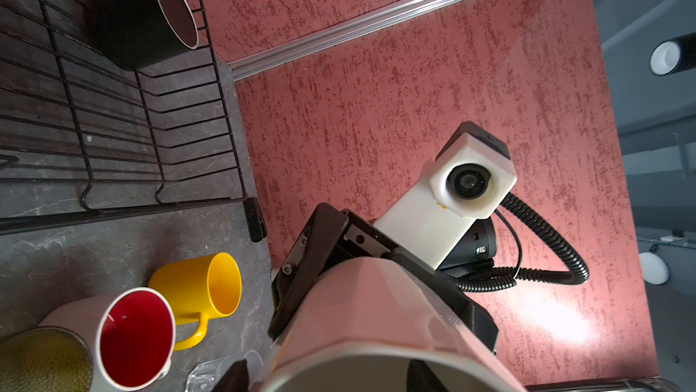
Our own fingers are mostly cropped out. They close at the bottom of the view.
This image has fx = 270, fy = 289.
sideways alignment to the white mug near column 125, row 324: 21.6 centimeters to the left
the black mug near column 138, row 17 forward separation from the gripper tips along the approach axis: 33.0 centimeters
fingertips → the dish rack near column 77, row 142: 38.3 centimeters
